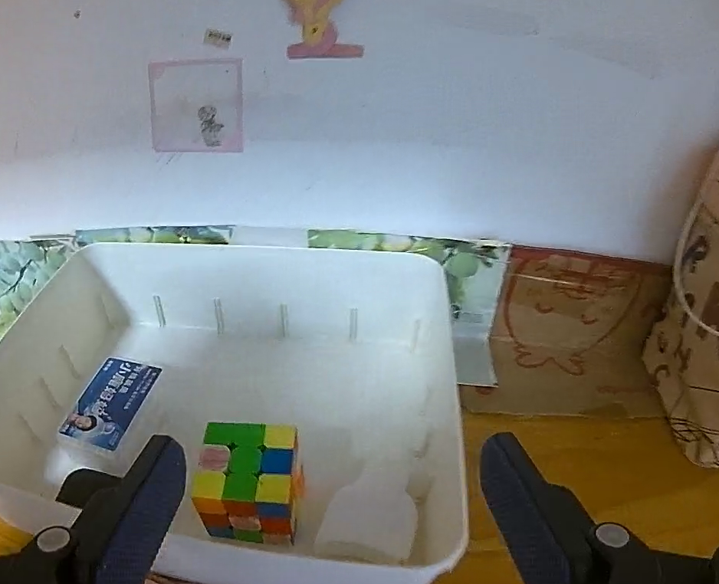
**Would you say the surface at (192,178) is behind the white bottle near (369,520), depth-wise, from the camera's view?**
Yep.

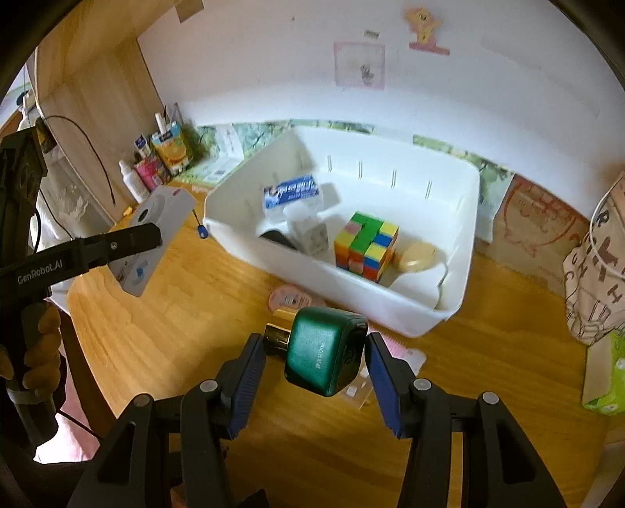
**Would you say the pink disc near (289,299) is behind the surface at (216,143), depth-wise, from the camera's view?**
Nope.

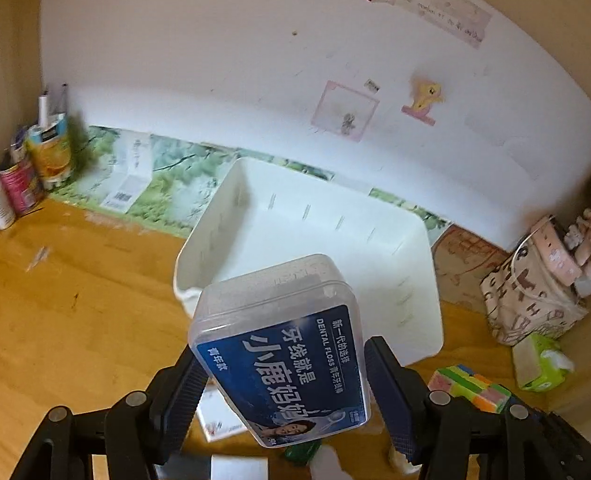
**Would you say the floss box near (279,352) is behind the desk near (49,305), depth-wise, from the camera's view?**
Nope.

